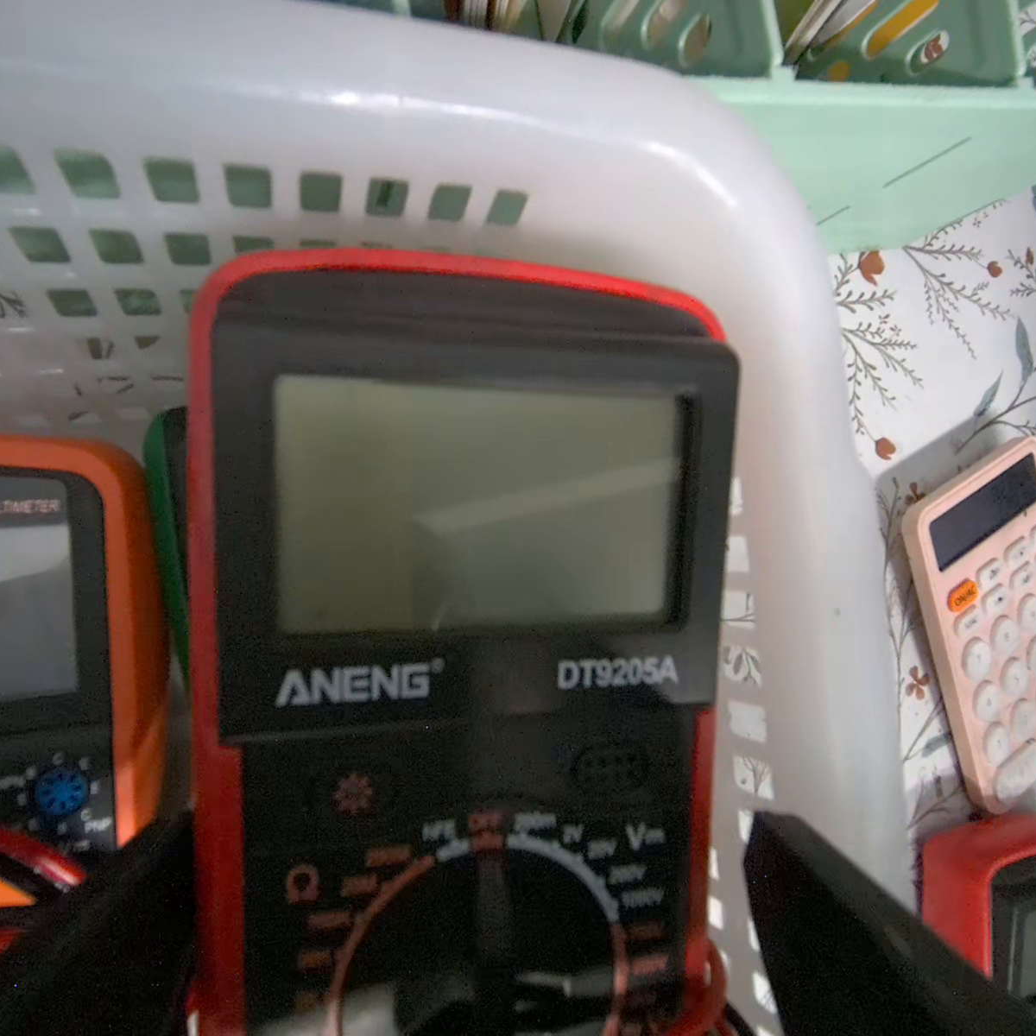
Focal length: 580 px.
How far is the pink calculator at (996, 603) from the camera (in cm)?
25.6
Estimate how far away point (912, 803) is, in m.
0.251
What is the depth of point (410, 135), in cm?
8.3
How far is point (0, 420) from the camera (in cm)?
13.4
